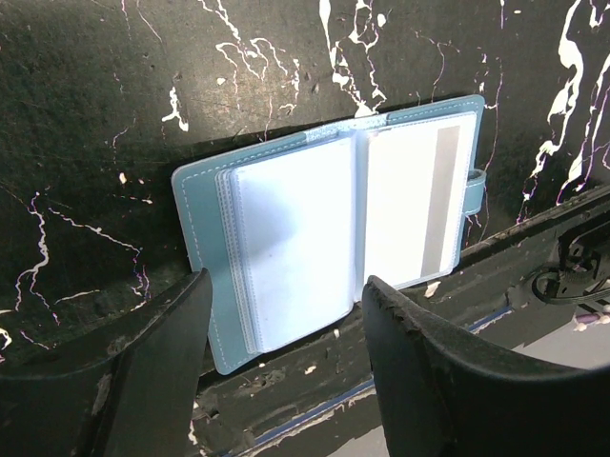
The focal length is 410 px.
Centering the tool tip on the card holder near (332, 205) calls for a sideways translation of 2.1 cm to the right.
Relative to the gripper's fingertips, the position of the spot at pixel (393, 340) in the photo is lower.
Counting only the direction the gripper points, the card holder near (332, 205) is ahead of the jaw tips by 4.3 cm.
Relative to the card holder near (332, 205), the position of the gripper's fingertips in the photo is lower.
